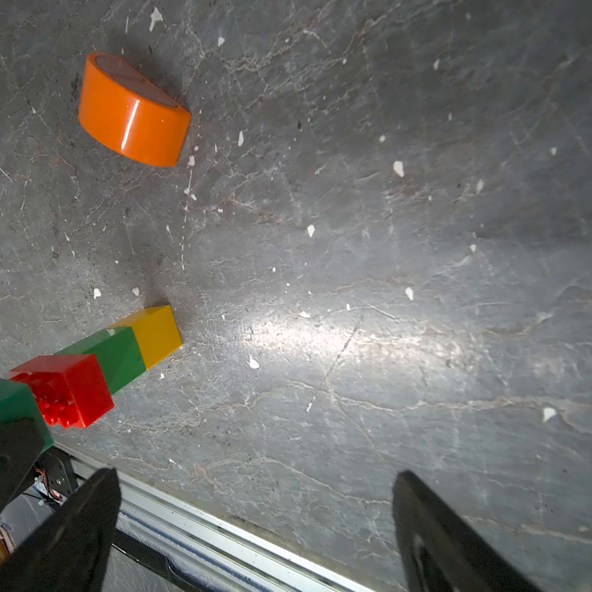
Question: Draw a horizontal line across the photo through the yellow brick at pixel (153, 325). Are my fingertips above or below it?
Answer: below

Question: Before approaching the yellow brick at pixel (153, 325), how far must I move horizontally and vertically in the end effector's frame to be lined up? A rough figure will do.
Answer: left by 8 centimetres, then down by 4 centimetres

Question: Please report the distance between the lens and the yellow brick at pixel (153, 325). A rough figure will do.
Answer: 24 centimetres

